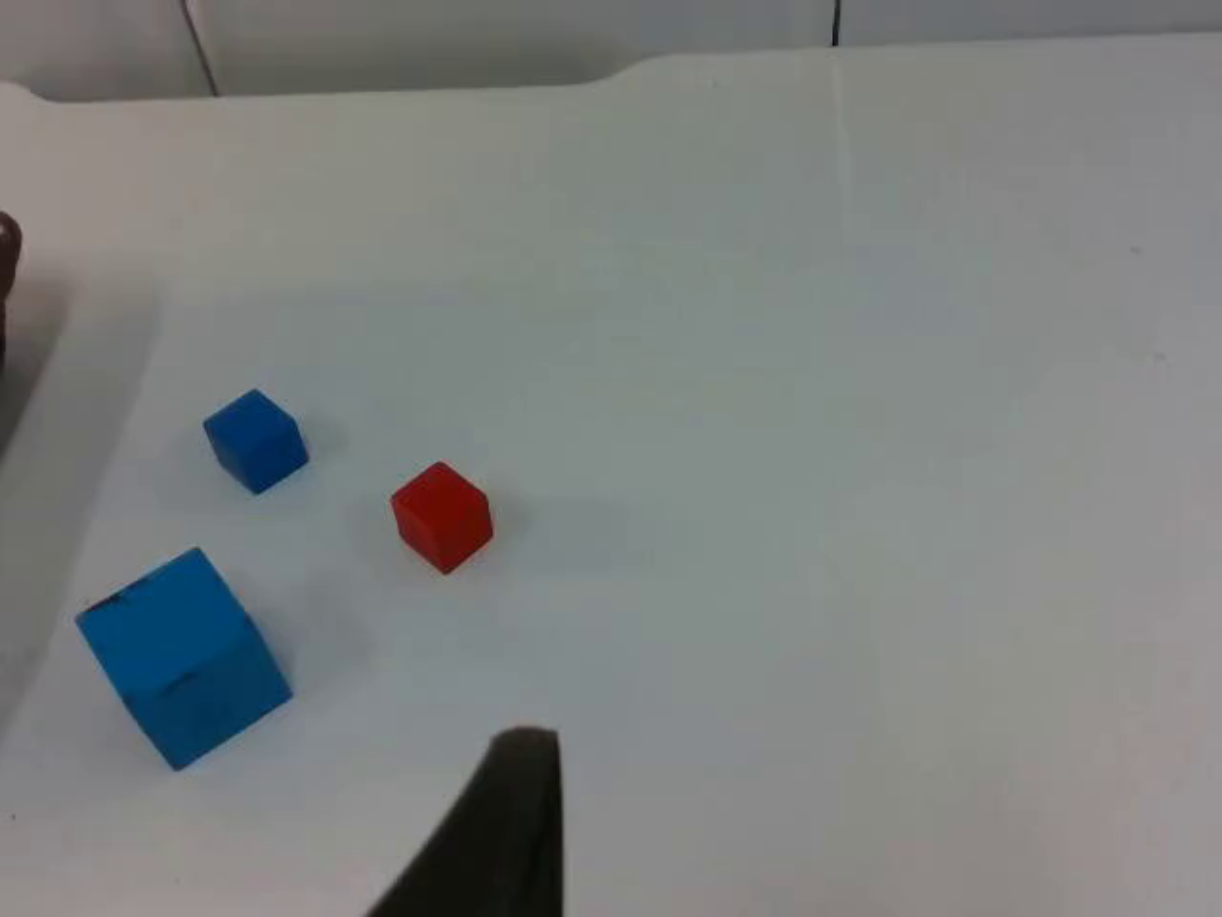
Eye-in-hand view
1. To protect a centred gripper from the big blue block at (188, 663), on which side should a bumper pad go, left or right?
left
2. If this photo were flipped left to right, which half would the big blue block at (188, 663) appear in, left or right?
right
